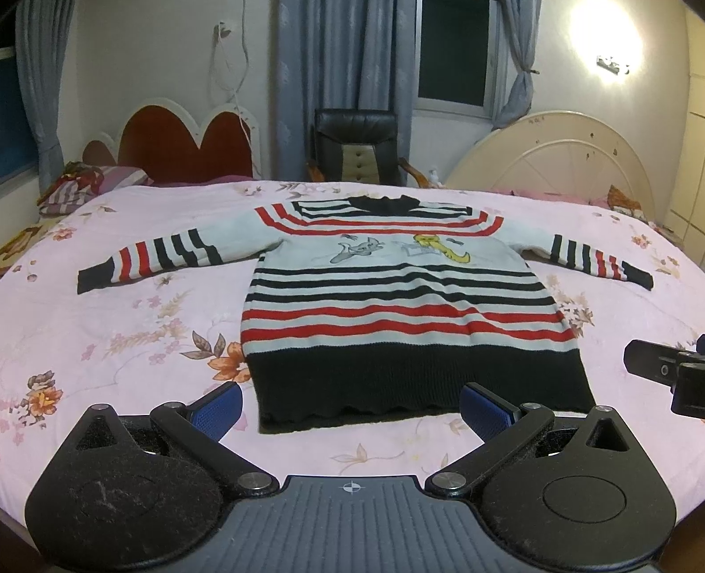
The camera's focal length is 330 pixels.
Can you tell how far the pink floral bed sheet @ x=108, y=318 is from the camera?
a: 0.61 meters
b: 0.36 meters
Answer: b: 0.36 meters
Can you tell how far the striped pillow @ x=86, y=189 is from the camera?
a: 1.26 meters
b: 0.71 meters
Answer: a: 1.26 meters
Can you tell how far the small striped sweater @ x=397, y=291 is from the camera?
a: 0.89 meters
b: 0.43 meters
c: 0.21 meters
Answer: b: 0.43 meters
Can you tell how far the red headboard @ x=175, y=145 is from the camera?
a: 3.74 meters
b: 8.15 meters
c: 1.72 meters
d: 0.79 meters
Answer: c: 1.72 meters
